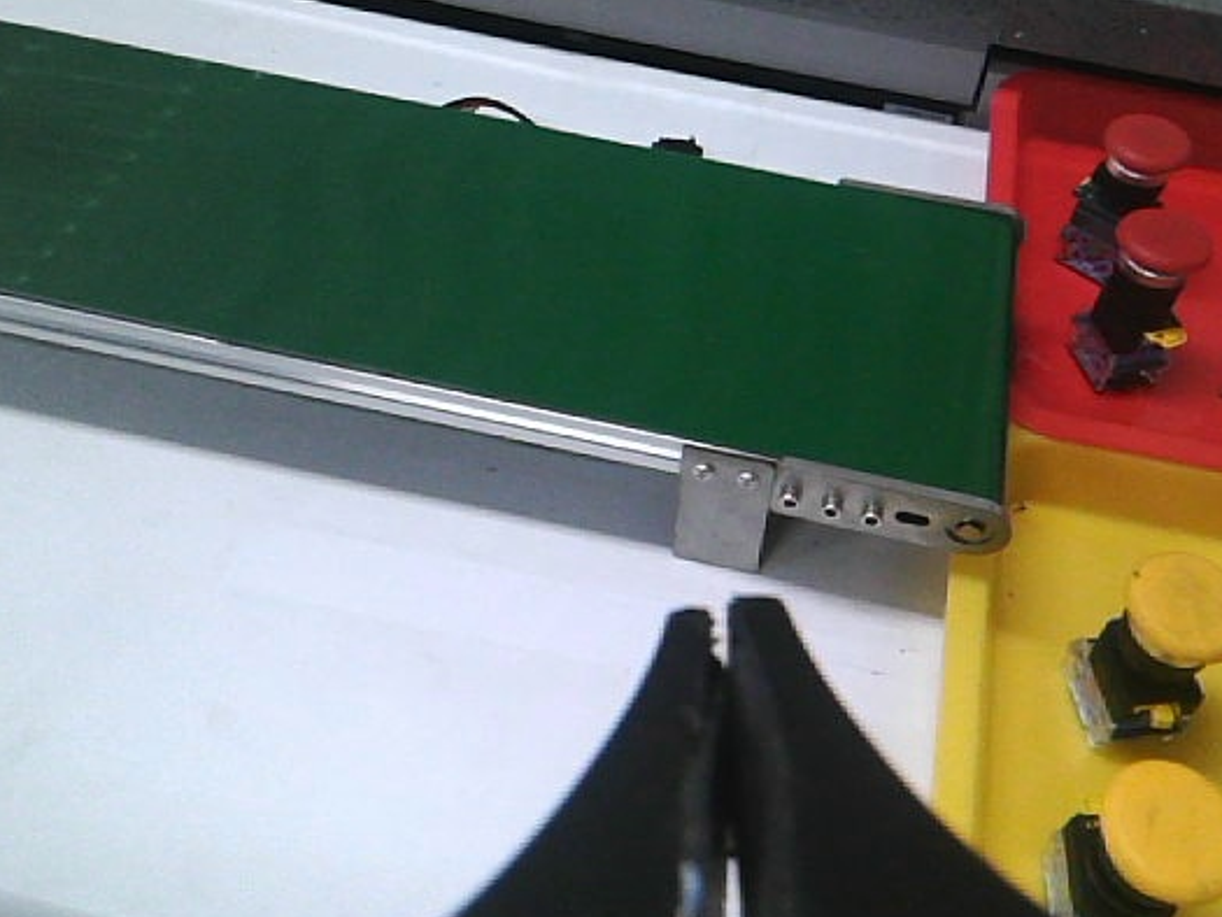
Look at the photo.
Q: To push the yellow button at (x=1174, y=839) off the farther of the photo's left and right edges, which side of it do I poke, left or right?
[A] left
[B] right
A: B
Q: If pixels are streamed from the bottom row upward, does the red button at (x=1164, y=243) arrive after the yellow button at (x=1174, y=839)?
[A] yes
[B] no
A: A
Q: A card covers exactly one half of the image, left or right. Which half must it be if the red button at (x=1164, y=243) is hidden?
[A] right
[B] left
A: A
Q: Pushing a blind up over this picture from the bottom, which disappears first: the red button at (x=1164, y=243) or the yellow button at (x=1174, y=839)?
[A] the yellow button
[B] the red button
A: A
